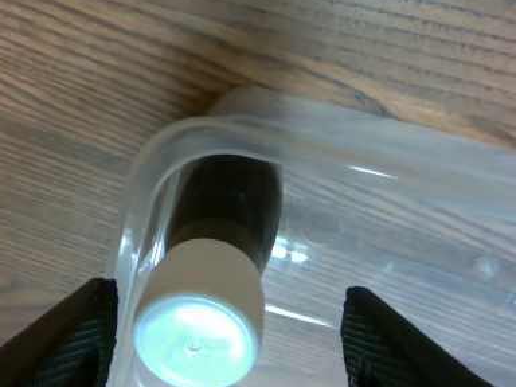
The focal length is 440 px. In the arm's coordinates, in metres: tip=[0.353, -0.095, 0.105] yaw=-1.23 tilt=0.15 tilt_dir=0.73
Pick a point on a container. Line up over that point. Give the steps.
Container: pixel (492, 237)
Where the gripper would land: (223, 303)
Offset right in the picture ≈ 0.122 m
Offset up in the picture ≈ -0.042 m, after correcting for the viewing angle (in raw pixels, the point is above the landing spot)
Picture right, in the arm's axes = (cos(yaw), sin(yaw)) = (cos(-1.23), sin(-1.23)) = (0.334, -0.942)
Picture up, in the arm's axes = (-sin(yaw), cos(yaw)) = (0.942, 0.334)
Move = offset right * picture right + offset up * picture up = 0.122 * (0.334, -0.942) + (-0.042) * (0.942, 0.334) = (0.001, -0.129) m
New position = tip + move = (0.353, -0.095) + (0.001, -0.129) = (0.354, -0.224) m
Length of the move = sqrt(0.001^2 + (-0.129)^2) = 0.129 m
Lined up to begin with (within 0.02 m)? 0.129 >= 0.02, so no
